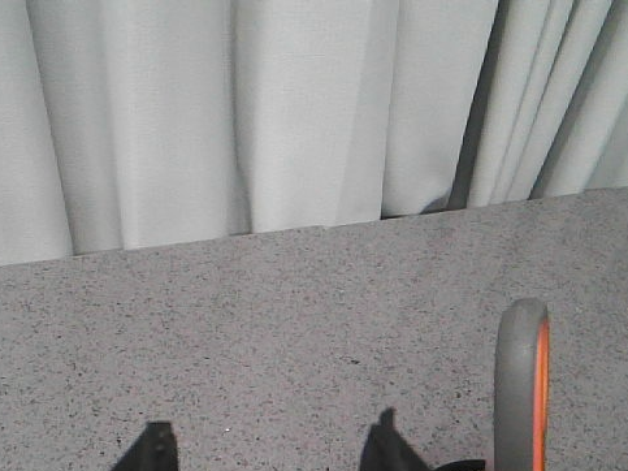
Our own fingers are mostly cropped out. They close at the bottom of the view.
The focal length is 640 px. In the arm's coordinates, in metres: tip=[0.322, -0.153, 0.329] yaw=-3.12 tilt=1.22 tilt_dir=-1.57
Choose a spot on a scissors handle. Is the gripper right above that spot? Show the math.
Scissors handle: pixel (519, 417)
Spot straight below the gripper: below the image
Gap right in the image ≈ 0.052 m
Gap up in the image ≈ 0.018 m
Image right, in the arm's axes = (cos(yaw), sin(yaw)) = (cos(-3.12), sin(-3.12)) = (-1.000, -0.022)
Image up, in the arm's axes = (-sin(yaw), cos(yaw)) = (0.022, -1.000)
Move = gap right × image right + gap up × image up = 0.052 × (-1.000, -0.022) + 0.018 × (0.022, -1.000) = (-0.052, -0.019) m
Goal = tip + move = (0.322, -0.153) + (-0.052, -0.019) = (0.270, -0.172) m
Length of the move = √((-0.052)² + (-0.019)²) = 0.055 m
Lined up (within 0.02 m)? 0.055 ≥ 0.02, so no
